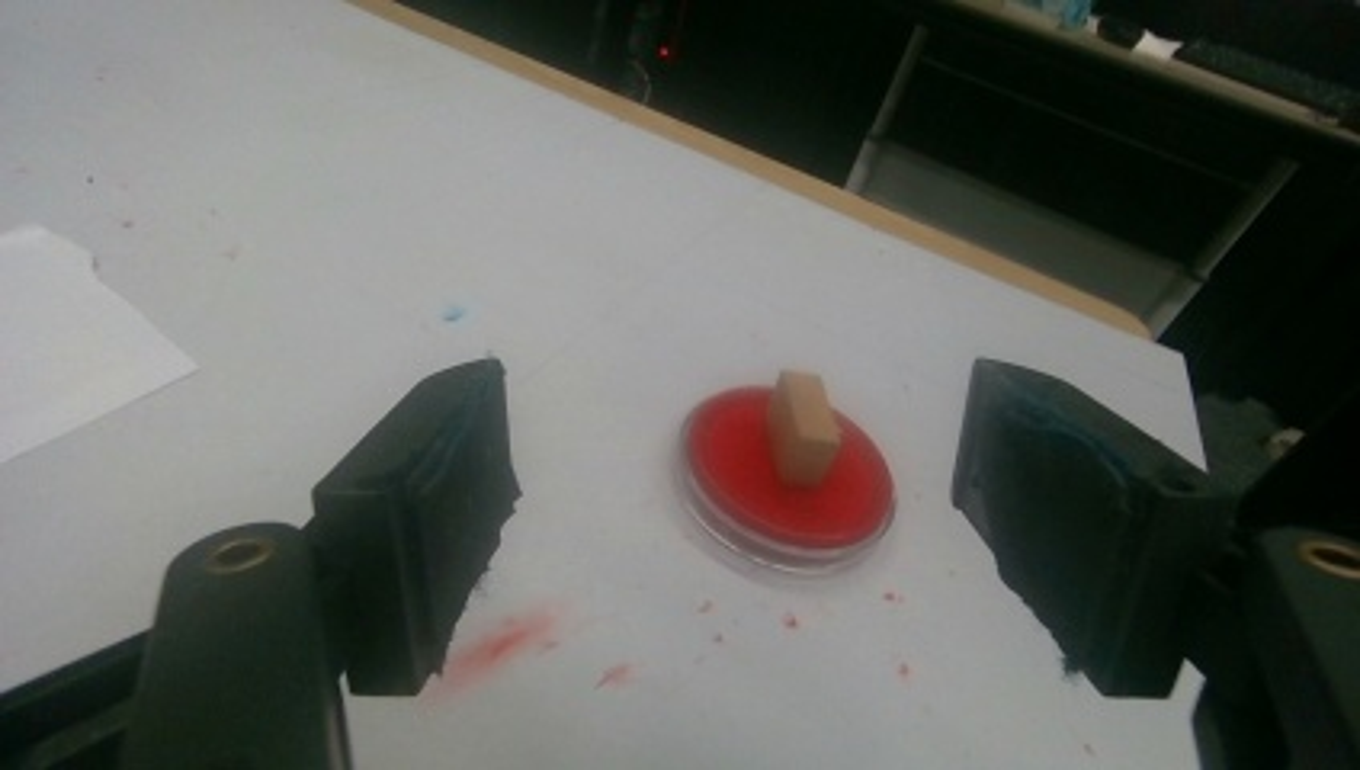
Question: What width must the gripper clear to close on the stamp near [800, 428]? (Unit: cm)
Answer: 2.4 cm

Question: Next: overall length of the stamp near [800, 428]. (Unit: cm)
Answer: I'd say 3.9 cm.

